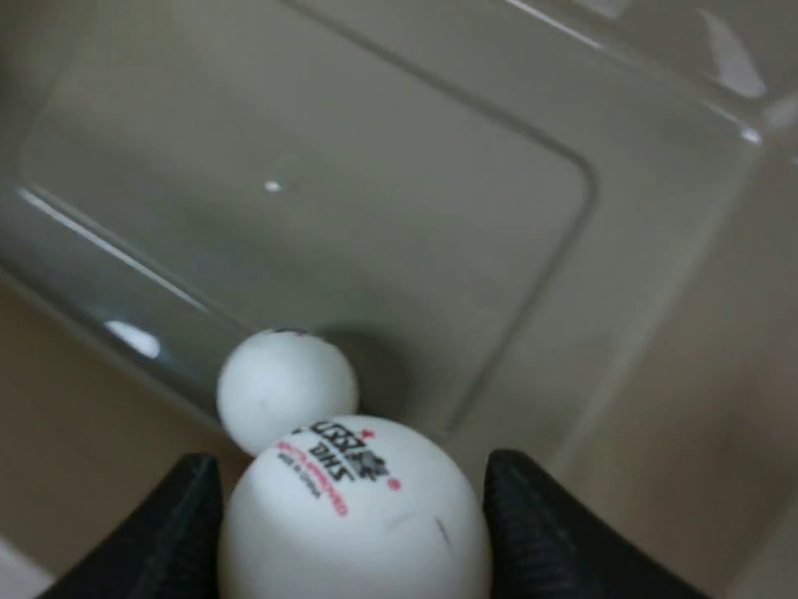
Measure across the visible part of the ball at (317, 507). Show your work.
Actual span ≈ 3.4 cm
Edges: (227, 507), (480, 507)
Span in the image = 480 − 227 = 253 px
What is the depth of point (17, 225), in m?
0.260
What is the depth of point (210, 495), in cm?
10.5
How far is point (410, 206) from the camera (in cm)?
23.5
